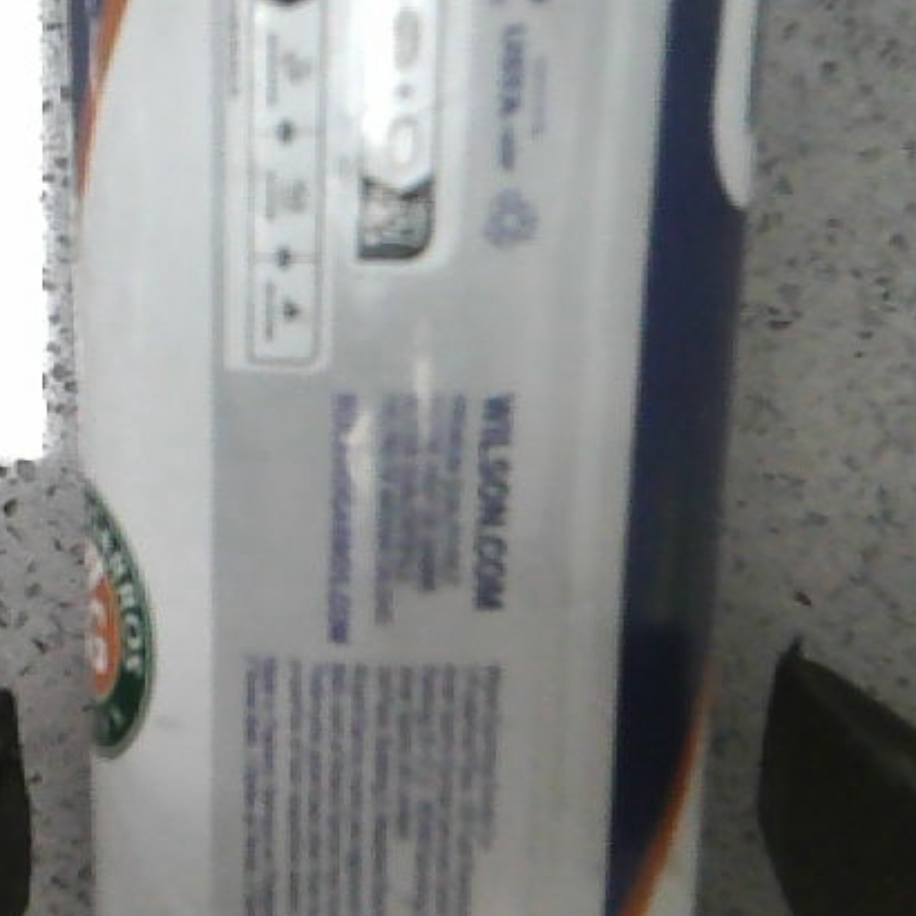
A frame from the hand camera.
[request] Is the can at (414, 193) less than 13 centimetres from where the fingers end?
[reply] yes
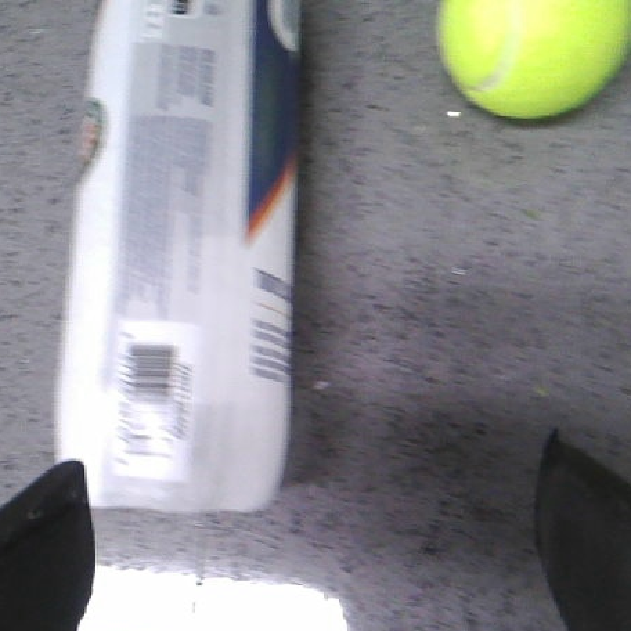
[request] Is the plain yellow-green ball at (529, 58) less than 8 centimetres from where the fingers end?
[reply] no
